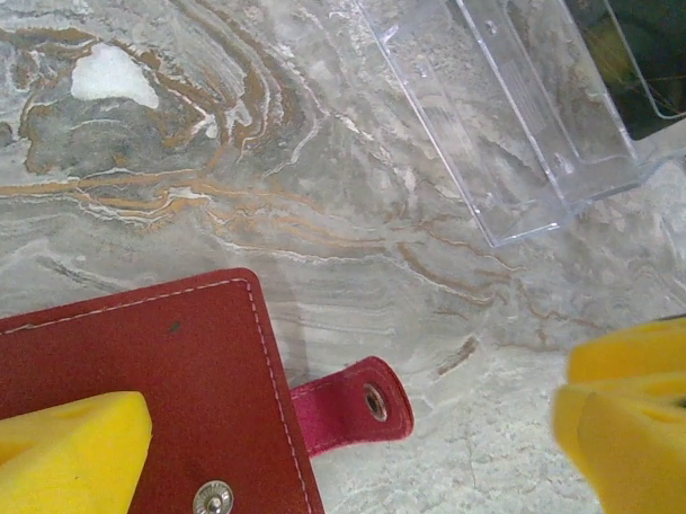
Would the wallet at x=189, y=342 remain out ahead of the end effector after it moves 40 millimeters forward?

No.

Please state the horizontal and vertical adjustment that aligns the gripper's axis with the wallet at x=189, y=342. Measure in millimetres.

Slide 41 millimeters left and 7 millimeters up.

